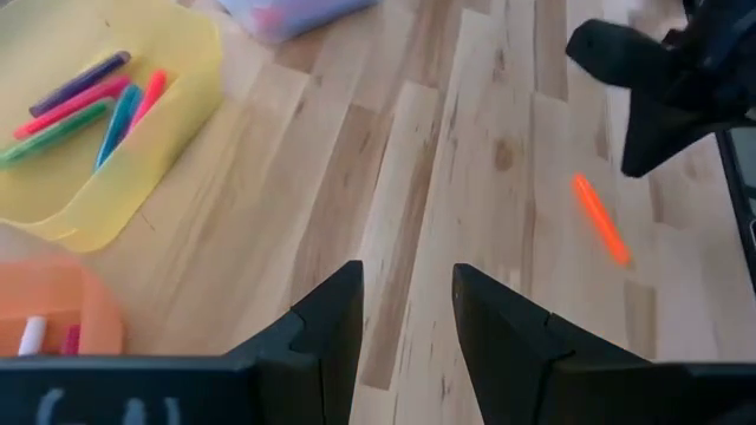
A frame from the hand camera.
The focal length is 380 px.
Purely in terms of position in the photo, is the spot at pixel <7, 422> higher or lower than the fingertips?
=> In the photo, the spot at pixel <7, 422> appears lower than the fingertips.
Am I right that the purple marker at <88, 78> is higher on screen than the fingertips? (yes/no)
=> Yes.
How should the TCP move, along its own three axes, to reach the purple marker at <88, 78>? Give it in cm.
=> Shift 24.2 centimetres left, 5.6 centimetres up and 22.1 centimetres forward.
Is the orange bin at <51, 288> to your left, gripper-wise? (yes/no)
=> Yes
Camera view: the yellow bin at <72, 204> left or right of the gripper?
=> Left, as far as I can tell.
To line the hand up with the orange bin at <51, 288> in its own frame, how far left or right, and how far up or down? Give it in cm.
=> Aligning the claw with the orange bin at <51, 288> in the end effector's frame takes 19.5 centimetres left and 5.5 centimetres down.
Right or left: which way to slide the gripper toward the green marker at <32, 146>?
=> Left.
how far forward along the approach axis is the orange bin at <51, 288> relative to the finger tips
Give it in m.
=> Approximately 0.088 metres.
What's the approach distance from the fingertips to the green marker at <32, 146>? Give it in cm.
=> 17.4 centimetres or so.
